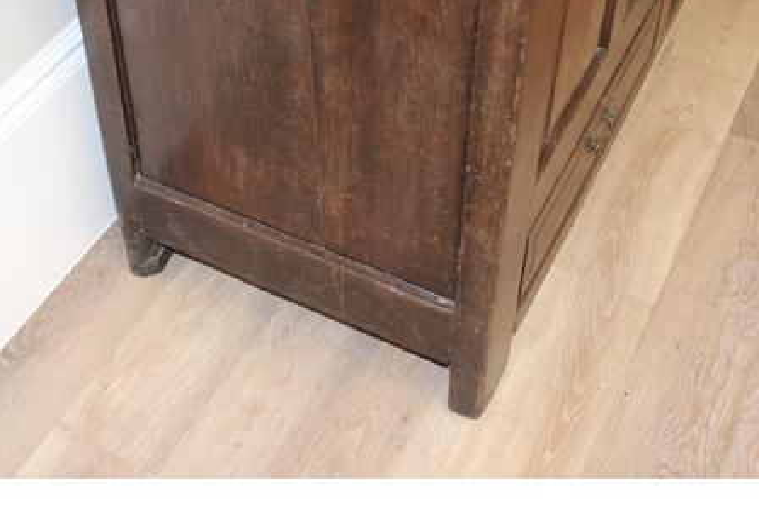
### Is it the drawer at (586, 155) or the panelled side of chest that's farther from the camera?
My answer is the drawer.

### Find the real distance, not the image one, between the drawer at (586, 155) and the point at (312, 166). A rough figure will do.
Roughly 0.4 meters in a straight line.

### What is the distance between the camera and the wooden leg at (477, 382)? A rough figure will do.
Approximately 2.2 meters.

### 0.83 meters: is the point at (421, 135) farther than that from the camera? True or false?
True

### Based on this photo, what's the distance between the wooden leg at (477, 382) and the panelled side of chest at (276, 34)? A rough figure will do.
Straight line: 0.5 meters.

### Tell me the distance from the viewpoint to the point at (349, 377). A rough figure will do.
Estimated at 2.3 meters.

### What's the depth of the point at (308, 154) in this frame? A rough figure will do.
I'd say 2.1 meters.

### Check whether the distance from the camera to the point at (312, 166) is below 1 meter. True or false?
False

